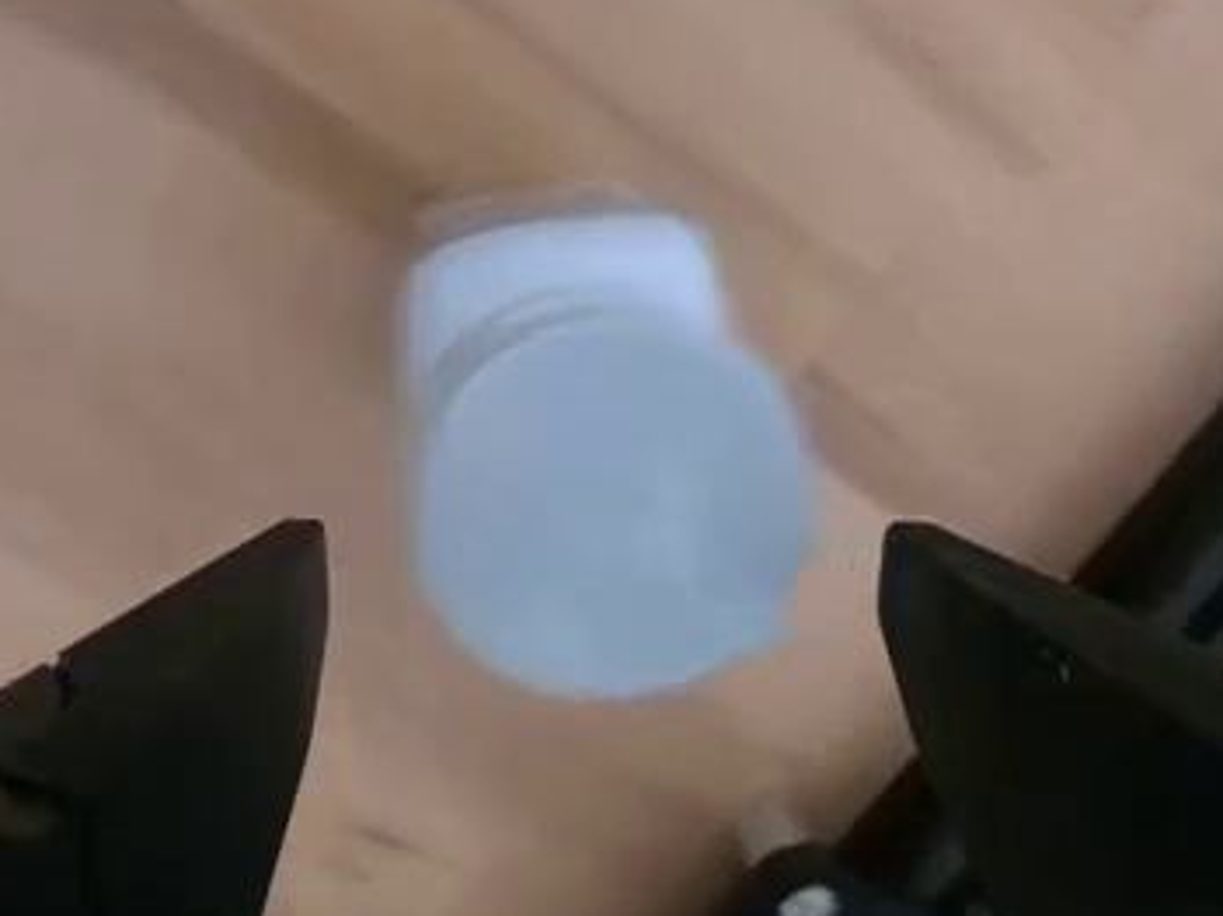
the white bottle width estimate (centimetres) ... 3.8
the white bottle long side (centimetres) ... 5.4
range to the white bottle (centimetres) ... 11.0
